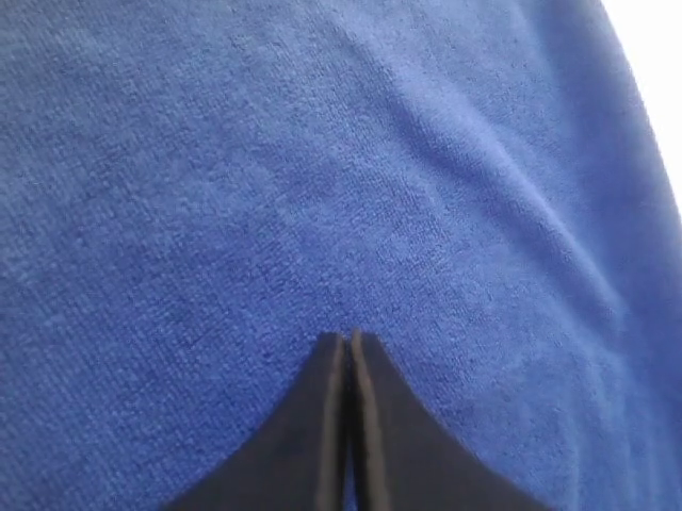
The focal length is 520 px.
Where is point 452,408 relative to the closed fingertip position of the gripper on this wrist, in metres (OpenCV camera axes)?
(0.026, 0.012, 0.011)

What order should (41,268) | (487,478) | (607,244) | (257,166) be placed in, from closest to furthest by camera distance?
(487,478), (41,268), (257,166), (607,244)

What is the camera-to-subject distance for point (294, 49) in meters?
0.131

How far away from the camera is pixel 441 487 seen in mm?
63

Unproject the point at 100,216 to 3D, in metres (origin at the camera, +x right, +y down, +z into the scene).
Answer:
(-0.046, -0.003, 0.102)

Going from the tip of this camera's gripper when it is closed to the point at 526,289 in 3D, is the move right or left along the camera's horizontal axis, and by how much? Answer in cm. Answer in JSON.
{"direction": "right", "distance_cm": 5.4}

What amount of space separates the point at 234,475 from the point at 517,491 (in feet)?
0.113

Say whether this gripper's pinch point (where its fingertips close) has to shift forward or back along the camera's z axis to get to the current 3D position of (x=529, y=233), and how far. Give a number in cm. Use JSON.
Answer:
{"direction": "forward", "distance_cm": 3.9}

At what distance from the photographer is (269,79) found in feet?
0.414

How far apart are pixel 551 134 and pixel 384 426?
13.7 cm

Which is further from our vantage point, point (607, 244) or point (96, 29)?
point (607, 244)

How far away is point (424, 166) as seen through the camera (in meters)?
0.145

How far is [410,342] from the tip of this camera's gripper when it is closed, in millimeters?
19

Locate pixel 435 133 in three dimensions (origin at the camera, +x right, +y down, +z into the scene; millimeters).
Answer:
(27, -27, 146)

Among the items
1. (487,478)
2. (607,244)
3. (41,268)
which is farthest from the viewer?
(607,244)

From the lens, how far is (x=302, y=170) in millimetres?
125

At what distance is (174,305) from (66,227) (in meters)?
0.025

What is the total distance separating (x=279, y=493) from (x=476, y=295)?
95 mm

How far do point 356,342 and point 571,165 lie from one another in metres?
0.116

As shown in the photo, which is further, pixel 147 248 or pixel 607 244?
pixel 607 244

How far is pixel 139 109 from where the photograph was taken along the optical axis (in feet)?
0.360

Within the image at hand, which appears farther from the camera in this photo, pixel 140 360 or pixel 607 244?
pixel 607 244

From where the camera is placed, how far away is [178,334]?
105 mm

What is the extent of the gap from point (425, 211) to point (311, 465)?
8.6 centimetres

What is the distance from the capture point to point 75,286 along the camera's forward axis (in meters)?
0.098

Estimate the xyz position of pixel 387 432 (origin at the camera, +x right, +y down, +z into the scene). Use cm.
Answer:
(0.7, 2.9, 7.7)

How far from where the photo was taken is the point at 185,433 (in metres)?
0.102
